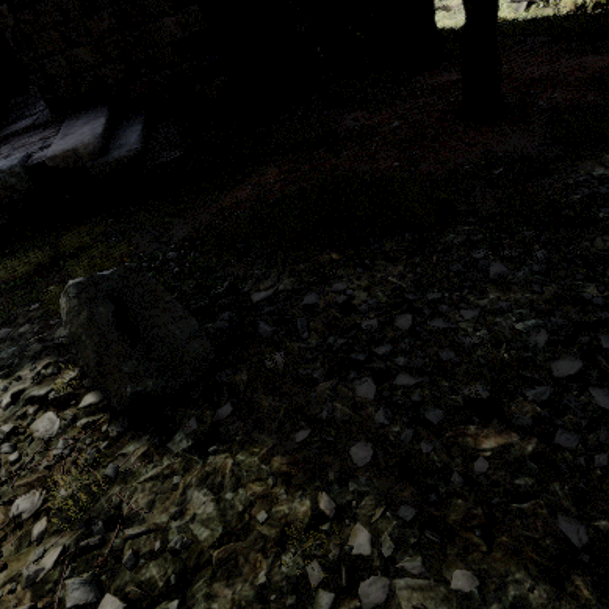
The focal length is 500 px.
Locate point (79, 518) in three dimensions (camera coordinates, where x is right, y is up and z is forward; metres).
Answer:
(-1.29, -1.19, 3.04)

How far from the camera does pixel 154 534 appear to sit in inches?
113

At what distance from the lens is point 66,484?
330cm

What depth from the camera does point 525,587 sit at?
2.25 m

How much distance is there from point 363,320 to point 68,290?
213 centimetres

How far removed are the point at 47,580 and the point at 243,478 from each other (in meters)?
1.10

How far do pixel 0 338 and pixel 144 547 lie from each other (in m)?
3.30

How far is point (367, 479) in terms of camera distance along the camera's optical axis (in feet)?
9.24

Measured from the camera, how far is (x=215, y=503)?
293 centimetres

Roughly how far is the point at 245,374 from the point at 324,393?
2.15 ft

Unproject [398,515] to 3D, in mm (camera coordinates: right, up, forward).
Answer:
(455, -1000, 2609)

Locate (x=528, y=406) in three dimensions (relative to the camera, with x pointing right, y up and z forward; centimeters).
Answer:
(125, -54, 293)

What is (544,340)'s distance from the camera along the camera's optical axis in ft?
10.6

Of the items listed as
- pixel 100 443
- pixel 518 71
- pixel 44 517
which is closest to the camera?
pixel 44 517

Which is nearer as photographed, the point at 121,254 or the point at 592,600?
the point at 592,600

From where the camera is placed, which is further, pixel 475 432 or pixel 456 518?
pixel 475 432

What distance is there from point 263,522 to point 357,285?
2073 mm

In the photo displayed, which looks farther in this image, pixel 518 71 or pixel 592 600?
pixel 518 71

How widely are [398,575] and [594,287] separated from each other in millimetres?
2380

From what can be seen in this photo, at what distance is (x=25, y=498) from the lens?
10.7 ft

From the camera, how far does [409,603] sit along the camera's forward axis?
7.61 ft

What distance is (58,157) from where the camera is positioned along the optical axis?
716 cm

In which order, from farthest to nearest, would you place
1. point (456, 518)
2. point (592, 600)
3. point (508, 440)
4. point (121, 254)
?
1. point (121, 254)
2. point (508, 440)
3. point (456, 518)
4. point (592, 600)
